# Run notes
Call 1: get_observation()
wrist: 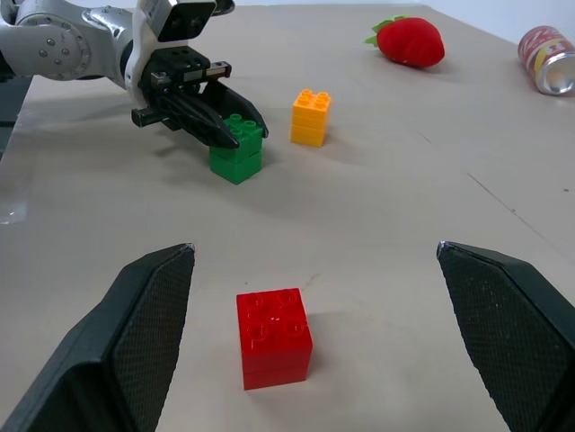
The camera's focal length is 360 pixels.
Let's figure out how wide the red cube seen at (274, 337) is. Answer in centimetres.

About 3 cm.

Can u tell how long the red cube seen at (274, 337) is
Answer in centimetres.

About 4 cm.

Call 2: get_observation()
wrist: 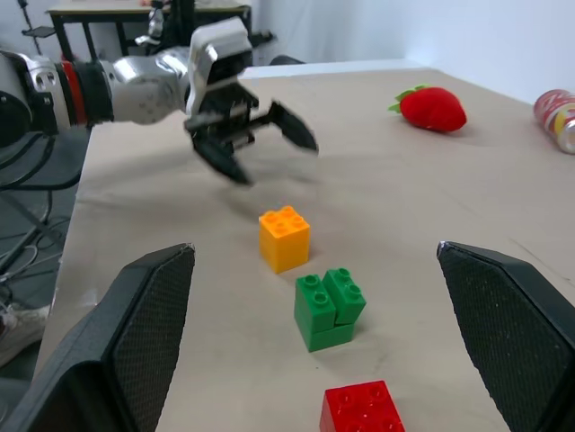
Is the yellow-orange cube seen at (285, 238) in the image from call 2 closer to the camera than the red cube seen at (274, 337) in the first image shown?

Nope.

